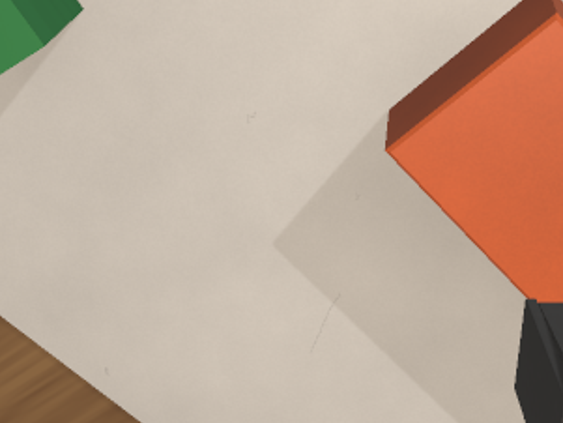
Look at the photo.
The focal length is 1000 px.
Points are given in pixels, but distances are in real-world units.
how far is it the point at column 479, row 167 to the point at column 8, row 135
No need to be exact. 12 cm
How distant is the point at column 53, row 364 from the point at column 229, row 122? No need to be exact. 10 cm
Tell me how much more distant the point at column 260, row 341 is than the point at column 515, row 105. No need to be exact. 7 cm
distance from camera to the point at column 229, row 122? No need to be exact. 26 cm
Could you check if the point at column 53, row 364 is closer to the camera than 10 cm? no
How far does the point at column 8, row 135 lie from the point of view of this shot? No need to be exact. 27 cm
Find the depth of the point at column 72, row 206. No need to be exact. 27 cm
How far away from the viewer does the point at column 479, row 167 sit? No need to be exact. 22 cm
